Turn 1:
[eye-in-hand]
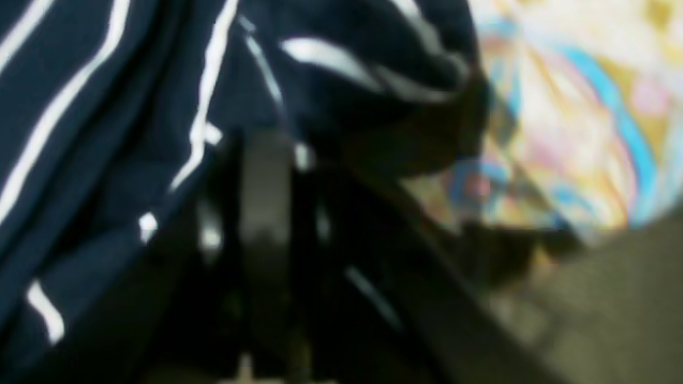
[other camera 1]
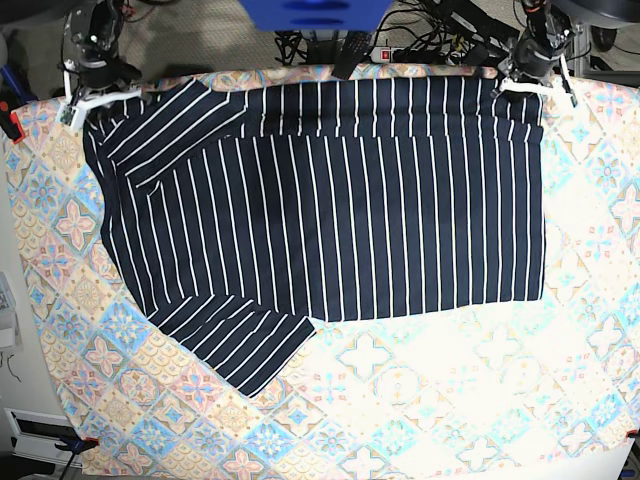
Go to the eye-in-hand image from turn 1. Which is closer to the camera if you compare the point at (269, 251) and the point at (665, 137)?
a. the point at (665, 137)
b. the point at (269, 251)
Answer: b.
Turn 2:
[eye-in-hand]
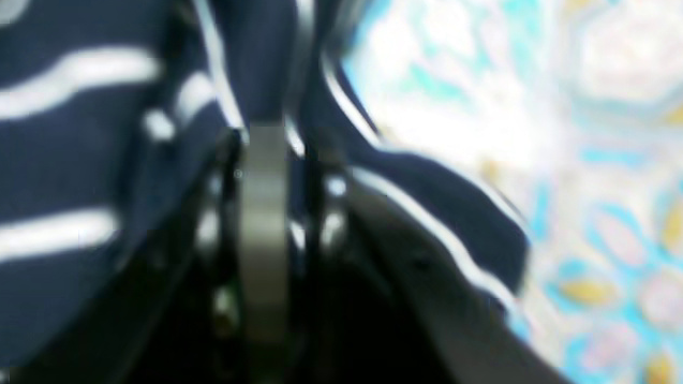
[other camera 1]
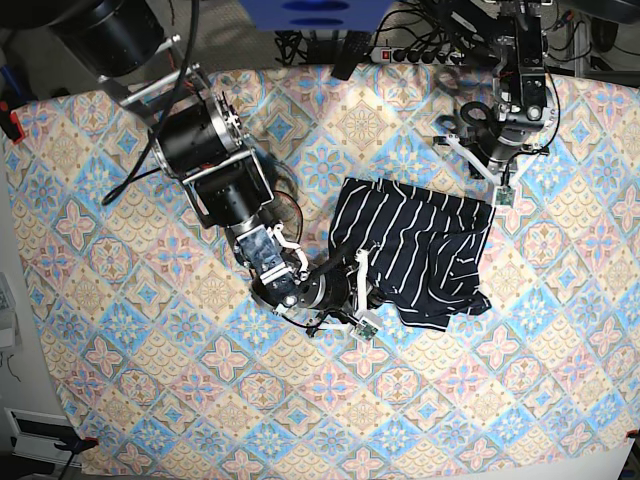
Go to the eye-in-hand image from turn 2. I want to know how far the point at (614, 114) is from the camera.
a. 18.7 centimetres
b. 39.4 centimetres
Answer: a.
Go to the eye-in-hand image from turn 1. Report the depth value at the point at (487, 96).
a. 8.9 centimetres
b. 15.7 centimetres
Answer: b.
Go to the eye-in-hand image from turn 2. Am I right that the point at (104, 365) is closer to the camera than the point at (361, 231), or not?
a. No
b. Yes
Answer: b.
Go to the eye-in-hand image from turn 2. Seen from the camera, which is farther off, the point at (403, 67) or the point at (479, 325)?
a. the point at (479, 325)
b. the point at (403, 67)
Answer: b.
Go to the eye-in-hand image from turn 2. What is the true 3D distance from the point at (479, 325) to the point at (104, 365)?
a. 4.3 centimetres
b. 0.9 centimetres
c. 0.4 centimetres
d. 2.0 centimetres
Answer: a.
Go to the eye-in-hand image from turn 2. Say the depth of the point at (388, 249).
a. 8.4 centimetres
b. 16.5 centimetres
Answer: a.
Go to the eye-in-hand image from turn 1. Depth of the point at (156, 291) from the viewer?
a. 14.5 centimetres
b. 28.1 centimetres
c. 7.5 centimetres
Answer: c.
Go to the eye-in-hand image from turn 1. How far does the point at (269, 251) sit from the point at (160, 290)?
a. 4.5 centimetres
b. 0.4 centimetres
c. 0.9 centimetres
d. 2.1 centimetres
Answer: d.
